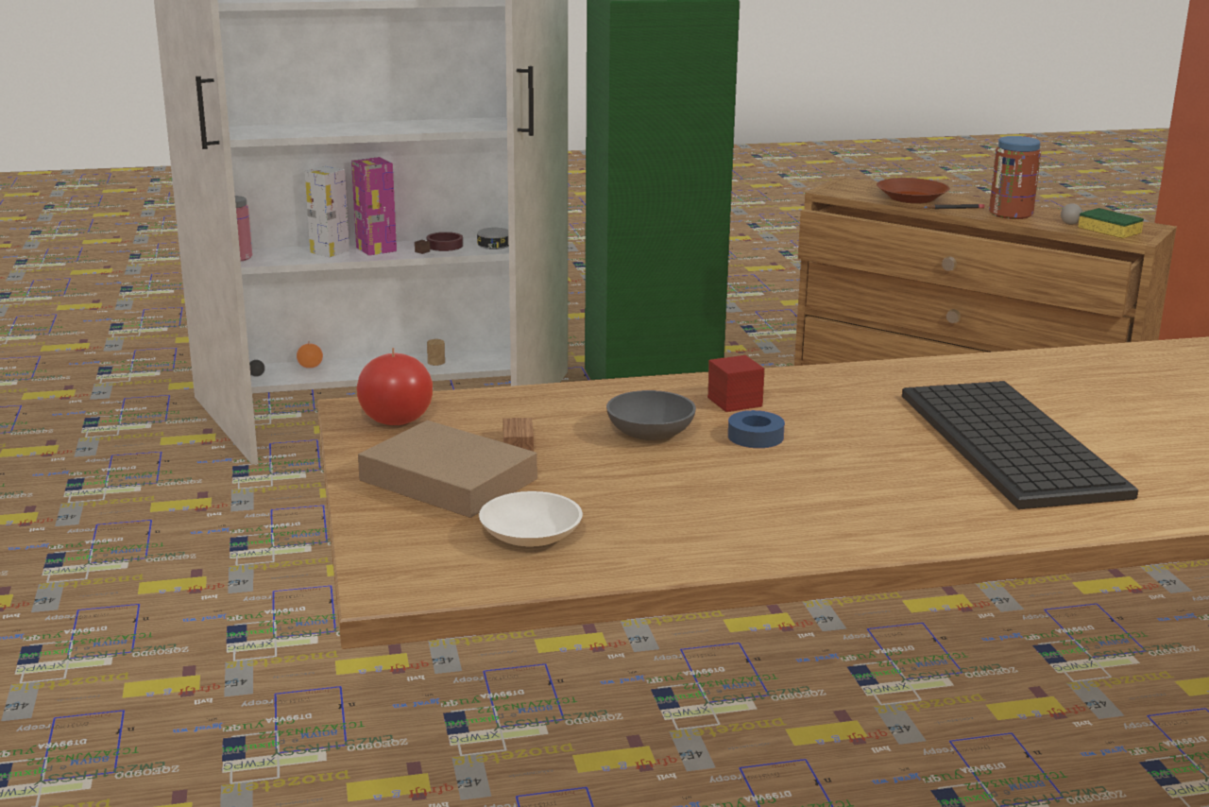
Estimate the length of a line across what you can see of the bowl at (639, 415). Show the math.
Real span ≈ 9.4 cm
Endpoints: (608, 415), (693, 415)
Span in the image = 693 − 608 = 85 px
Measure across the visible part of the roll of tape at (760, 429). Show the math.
Real span ≈ 5.9 cm
Endpoints: (729, 427), (783, 431)
Span in the image = √((783 − 729)² + (431 − 427)²) = 54 px
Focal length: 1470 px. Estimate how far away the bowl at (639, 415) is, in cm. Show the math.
Distance from the camera = focal length × real span / span in the image = 1470 × 9.4 / 85 = 162.6 cm
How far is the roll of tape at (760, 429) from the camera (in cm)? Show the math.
Distance from the camera = focal length × real span / span in the image = 1470 × 5.9 / 54 = 160.6 cm
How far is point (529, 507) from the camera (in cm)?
142.6
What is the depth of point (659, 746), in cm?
226.8
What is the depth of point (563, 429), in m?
1.63
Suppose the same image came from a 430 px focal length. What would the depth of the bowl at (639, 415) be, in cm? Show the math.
Distance from the camera = focal length × real span / span in the image = 430 × 9.4 / 85 = 47.6 cm
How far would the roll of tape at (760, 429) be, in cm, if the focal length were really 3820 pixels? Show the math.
Distance from the camera = focal length × real span / span in the image = 3820 × 5.9 / 54 = 417.4 cm
